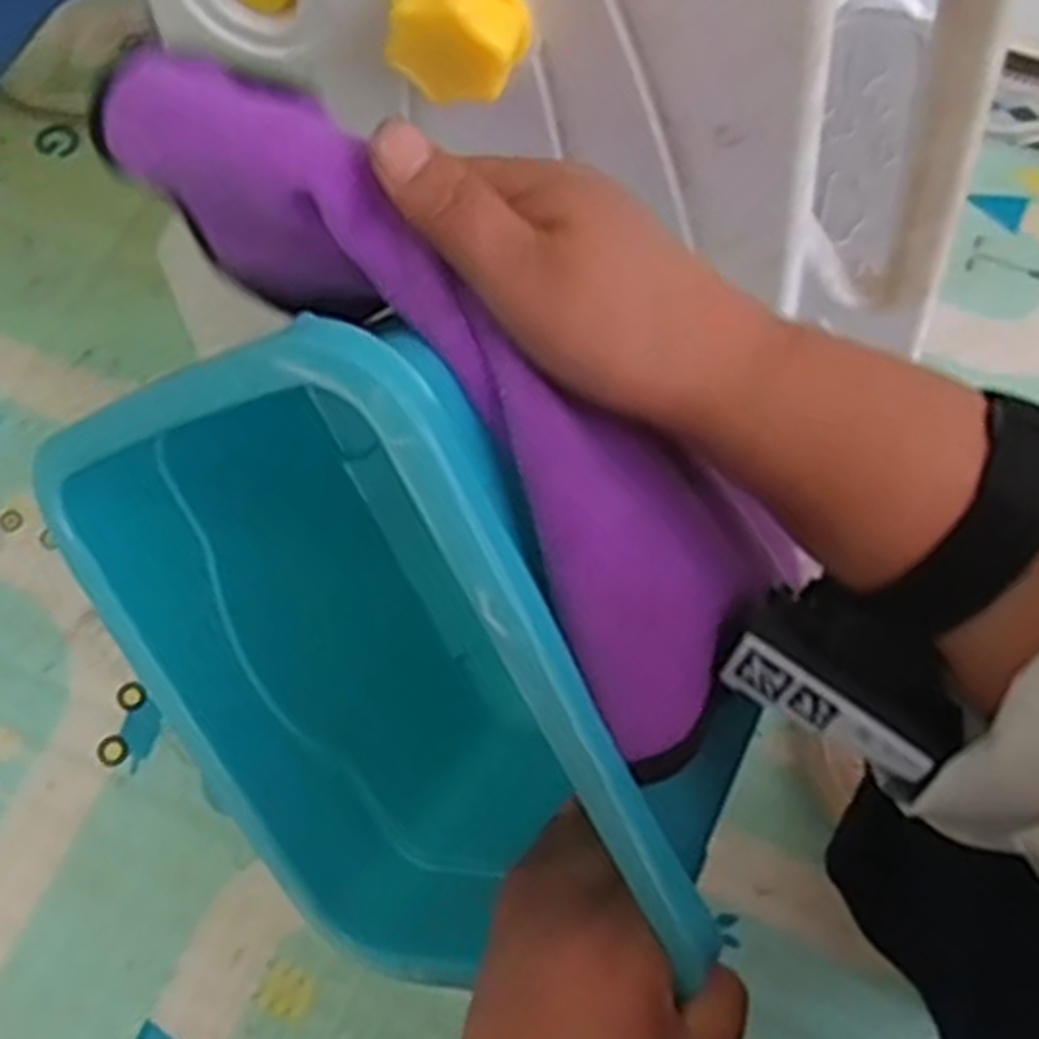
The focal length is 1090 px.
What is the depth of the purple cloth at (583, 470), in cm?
31.6
